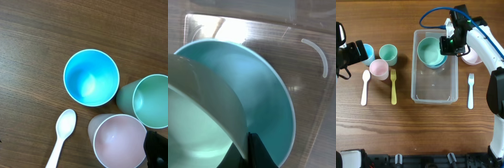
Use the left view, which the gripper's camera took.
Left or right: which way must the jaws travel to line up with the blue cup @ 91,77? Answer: Right.
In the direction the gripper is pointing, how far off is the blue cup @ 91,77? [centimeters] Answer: 19.1cm.
